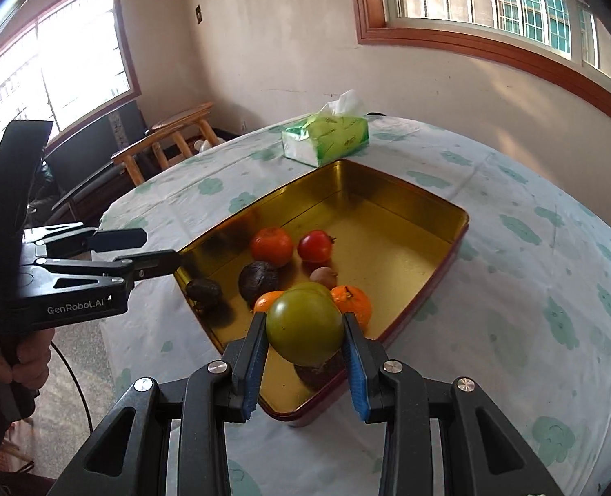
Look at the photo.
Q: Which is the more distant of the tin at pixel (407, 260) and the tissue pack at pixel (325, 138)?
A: the tissue pack
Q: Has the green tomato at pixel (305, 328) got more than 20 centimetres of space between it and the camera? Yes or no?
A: no
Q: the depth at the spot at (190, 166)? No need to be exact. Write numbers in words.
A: forty-eight centimetres
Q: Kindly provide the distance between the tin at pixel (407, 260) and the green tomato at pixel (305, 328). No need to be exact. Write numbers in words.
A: seventeen centimetres
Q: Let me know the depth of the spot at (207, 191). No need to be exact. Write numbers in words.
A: thirty-nine centimetres
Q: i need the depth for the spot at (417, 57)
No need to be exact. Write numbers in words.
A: fifty-eight centimetres
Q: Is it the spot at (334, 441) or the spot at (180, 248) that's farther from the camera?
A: the spot at (180, 248)
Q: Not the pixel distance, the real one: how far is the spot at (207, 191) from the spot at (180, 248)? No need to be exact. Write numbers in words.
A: thirteen centimetres
